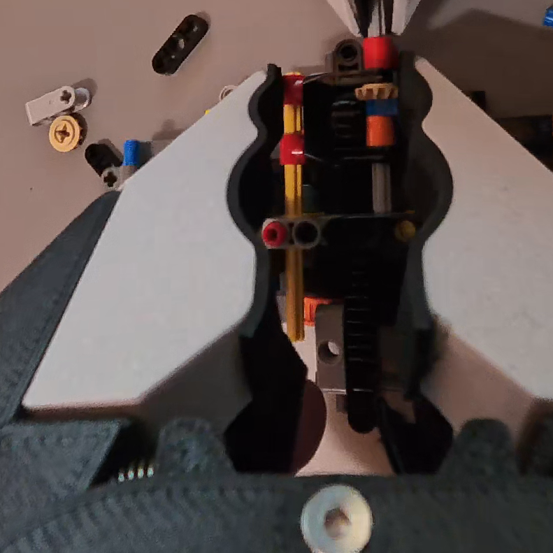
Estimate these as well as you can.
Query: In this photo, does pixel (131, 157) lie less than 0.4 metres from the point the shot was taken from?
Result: yes
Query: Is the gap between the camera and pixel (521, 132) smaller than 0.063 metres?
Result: no
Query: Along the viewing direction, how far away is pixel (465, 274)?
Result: approximately 0.078 metres
